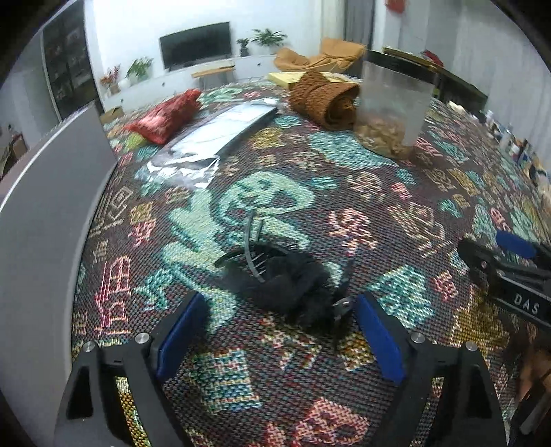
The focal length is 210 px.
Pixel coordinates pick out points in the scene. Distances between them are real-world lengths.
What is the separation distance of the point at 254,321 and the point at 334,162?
0.155 m

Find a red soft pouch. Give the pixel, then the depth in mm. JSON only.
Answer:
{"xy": [165, 115], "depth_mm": 215}

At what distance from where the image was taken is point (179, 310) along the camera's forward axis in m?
0.087

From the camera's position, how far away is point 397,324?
0.075 m

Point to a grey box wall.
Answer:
[45, 220]

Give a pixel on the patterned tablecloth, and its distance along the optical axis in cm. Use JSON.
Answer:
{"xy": [362, 193], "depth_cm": 16.2}

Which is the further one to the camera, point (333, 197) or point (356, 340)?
point (333, 197)

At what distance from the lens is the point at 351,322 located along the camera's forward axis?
0.337 feet

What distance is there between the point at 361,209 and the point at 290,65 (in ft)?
6.369

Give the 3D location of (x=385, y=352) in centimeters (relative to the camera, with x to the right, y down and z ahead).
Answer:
(4.3, 4.7, 6.9)

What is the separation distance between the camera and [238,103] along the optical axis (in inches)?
10.74

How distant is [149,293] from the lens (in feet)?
0.366

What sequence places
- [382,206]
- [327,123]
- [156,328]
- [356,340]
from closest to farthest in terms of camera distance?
1. [156,328]
2. [356,340]
3. [382,206]
4. [327,123]

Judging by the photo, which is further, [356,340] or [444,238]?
[444,238]

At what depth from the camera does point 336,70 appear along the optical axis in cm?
136.3

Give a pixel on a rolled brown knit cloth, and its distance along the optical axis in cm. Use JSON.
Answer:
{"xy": [324, 100], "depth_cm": 20.4}

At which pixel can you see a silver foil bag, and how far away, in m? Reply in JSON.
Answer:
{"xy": [210, 141], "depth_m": 0.200}

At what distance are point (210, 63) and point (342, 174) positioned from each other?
261.1 centimetres

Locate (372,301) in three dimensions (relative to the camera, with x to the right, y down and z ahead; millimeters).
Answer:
(46, 32, 93)

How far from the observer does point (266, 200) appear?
0.157m

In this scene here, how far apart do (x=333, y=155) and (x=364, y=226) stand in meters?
0.090

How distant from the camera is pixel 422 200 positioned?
0.520 feet

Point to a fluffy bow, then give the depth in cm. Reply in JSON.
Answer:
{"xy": [286, 280], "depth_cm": 10.2}
